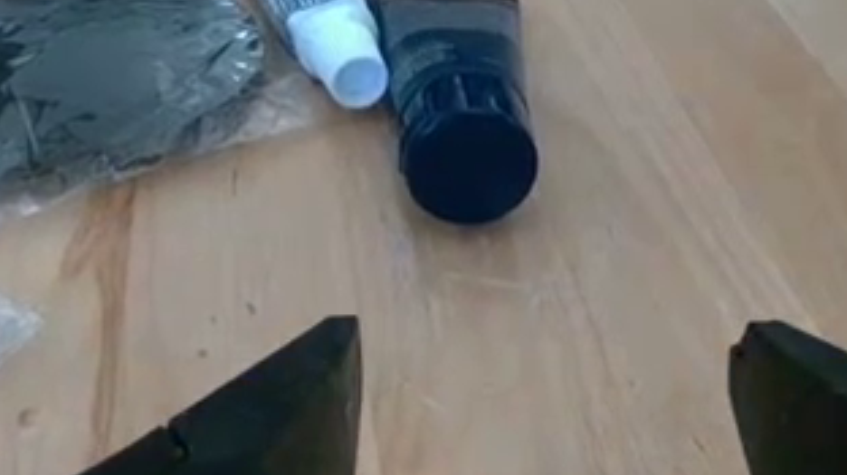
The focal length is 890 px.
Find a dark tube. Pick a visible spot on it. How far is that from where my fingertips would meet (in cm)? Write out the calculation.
Where the fingertips would meet: at (543, 351), depth ≈ 10.9 cm
Dark tube: at (454, 101), depth ≈ 19.3 cm
Ahead = object depth − fingertip depth = 19.3 − 10.9 = 8.4 cm
Right of the fingertips ≈ -1.1 cm
Down from the fingertips ≈ -4.0 cm
Straight-line distance = √(ahead² + right² + down²) = √(8.4² + (-1.1)² + (-4.0)²) = 9.4 cm
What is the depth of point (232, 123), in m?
0.224
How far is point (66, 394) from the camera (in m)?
0.165
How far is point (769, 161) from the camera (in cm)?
22.6
